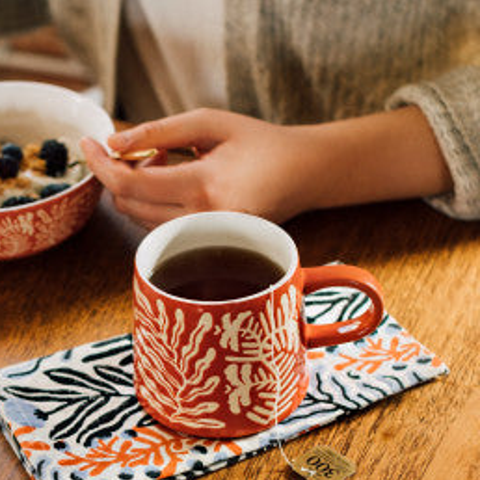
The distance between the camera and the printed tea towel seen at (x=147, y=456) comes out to 768mm.
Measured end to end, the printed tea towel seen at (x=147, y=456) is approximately 227mm.
